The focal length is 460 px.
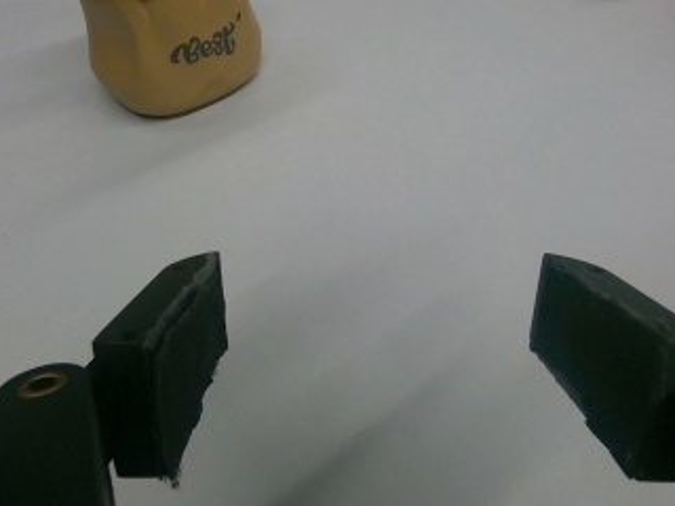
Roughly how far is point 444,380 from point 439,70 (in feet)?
0.614

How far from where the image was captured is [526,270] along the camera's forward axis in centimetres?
18.7

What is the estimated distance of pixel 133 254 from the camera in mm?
186

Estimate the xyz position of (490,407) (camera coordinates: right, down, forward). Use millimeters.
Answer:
(52, 52, 154)

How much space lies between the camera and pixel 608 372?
0.078m

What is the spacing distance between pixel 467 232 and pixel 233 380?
113mm

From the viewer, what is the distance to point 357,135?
0.231 metres

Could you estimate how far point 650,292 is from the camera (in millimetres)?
182

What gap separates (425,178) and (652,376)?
15.6 centimetres

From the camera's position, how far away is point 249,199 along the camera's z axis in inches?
8.05

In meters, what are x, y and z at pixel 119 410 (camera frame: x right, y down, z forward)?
(-0.033, 0.023, 0.068)

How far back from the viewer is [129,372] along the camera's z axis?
0.066 metres

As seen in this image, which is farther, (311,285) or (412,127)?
(412,127)

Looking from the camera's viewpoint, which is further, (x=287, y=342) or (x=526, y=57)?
(x=526, y=57)

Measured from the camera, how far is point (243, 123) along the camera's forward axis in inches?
9.22

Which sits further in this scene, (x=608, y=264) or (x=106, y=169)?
(x=106, y=169)

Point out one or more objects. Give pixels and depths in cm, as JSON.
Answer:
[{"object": "mug", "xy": [174, 55], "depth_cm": 20.6}]

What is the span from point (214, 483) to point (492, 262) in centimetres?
13.1
